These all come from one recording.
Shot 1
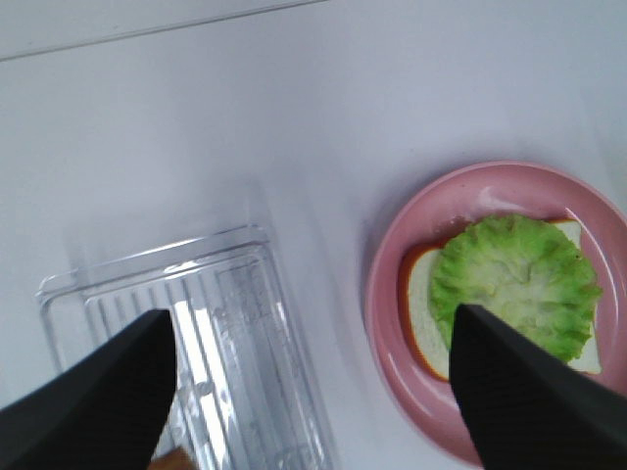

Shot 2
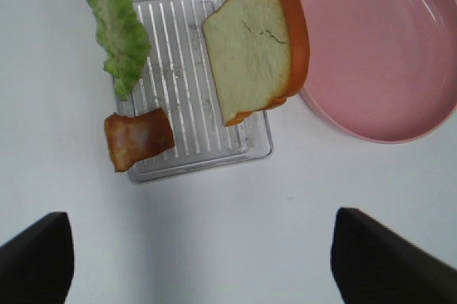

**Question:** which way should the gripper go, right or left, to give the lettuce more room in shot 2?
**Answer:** Right

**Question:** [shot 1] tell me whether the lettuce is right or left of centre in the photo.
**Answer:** Right

